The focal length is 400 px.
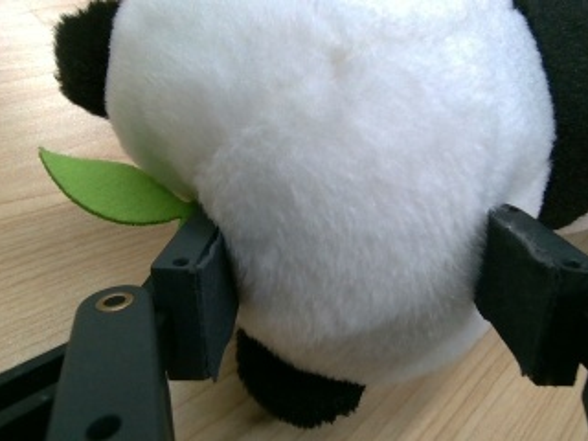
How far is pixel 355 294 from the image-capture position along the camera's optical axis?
0.254 feet

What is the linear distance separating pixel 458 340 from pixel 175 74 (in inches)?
3.35

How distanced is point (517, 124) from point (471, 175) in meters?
0.02

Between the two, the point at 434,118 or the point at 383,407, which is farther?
the point at 383,407

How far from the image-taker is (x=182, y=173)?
9.3 cm

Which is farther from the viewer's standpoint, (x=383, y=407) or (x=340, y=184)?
(x=383, y=407)

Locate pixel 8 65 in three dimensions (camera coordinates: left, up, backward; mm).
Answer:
(131, 71, -189)

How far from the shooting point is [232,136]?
0.260 ft

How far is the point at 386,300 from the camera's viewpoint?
78 mm

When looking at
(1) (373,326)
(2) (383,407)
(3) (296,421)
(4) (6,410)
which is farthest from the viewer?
(2) (383,407)

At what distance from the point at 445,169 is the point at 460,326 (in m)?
0.04

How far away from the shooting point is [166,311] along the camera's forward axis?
7.0 centimetres

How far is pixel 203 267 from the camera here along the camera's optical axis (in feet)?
0.23

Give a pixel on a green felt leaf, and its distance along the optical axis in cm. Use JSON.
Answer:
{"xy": [113, 190], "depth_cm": 9.9}

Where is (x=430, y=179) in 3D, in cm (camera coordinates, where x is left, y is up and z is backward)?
(-2.6, 0.8, -7.5)

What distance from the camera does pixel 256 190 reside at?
0.08 metres

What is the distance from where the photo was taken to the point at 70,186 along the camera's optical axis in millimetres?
94

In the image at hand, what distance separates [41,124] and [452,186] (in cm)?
17.2
